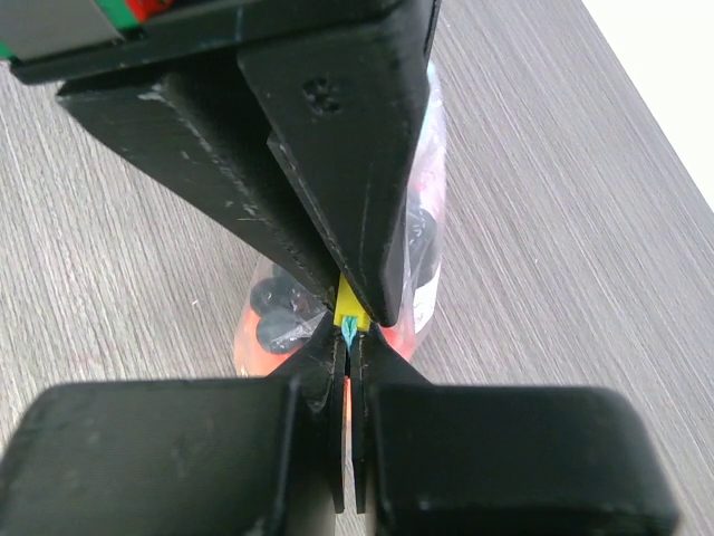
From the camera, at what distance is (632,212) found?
42.0cm

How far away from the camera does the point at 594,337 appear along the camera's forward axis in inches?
13.85

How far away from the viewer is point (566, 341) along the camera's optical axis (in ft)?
1.119

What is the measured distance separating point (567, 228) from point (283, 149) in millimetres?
375

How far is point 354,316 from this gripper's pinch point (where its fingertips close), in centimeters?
3.8

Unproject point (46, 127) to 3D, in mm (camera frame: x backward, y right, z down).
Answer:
(-265, -192, -86)

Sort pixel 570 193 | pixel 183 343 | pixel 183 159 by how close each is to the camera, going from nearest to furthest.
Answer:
pixel 183 159, pixel 183 343, pixel 570 193

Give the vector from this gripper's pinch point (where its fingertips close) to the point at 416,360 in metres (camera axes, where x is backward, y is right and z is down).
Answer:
(-0.145, 0.042, 0.044)

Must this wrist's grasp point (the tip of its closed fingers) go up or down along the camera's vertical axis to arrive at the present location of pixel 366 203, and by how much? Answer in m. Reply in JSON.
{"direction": "up", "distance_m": 0.028}

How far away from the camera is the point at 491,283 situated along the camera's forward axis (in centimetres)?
33.6

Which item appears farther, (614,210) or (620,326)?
(614,210)

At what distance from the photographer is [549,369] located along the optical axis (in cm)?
32.7

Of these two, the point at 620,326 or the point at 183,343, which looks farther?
the point at 620,326

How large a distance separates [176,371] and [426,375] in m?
0.156

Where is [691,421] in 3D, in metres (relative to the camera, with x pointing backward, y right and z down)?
(-0.355, 0.273, 0.127)

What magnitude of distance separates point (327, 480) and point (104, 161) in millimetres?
277

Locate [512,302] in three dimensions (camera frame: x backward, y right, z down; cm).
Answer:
(-33.7, 11.9, 2.7)

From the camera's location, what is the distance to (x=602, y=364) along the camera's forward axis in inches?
13.60

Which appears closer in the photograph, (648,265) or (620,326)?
(620,326)

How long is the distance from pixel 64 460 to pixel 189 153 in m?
0.049

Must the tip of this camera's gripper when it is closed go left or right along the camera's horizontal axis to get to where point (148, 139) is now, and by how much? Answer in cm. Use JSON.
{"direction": "left", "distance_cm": 3.0}

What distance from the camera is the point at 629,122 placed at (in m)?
0.469

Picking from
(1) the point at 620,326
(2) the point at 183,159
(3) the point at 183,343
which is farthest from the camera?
(1) the point at 620,326

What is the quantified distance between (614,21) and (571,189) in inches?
10.05

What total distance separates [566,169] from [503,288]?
15.4cm

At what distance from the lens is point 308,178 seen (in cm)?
6.8

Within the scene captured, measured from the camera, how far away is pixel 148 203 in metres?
0.271
